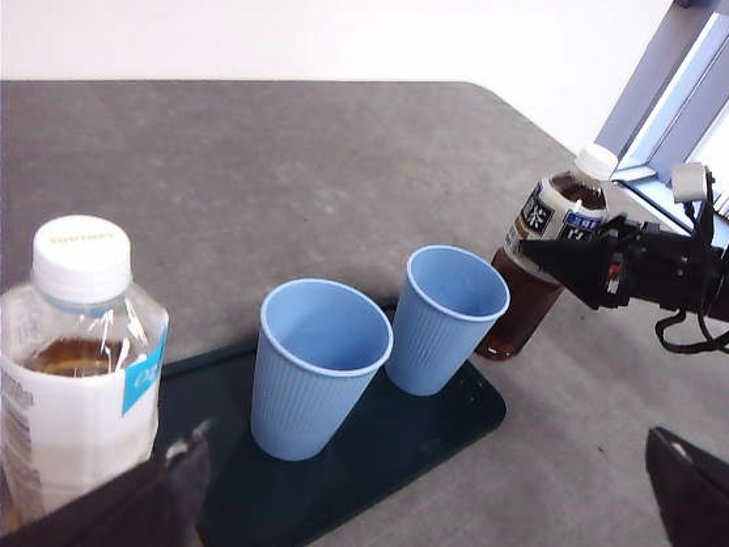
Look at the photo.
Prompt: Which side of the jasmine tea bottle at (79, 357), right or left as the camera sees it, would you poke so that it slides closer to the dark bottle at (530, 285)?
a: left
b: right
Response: a

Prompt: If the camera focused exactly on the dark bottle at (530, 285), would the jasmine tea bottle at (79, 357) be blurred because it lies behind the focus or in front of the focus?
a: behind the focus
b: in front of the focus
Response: b

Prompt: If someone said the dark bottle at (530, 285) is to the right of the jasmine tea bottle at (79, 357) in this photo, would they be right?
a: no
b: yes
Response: b

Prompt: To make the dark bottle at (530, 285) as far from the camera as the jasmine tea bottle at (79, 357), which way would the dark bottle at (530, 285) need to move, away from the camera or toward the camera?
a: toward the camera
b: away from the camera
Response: a

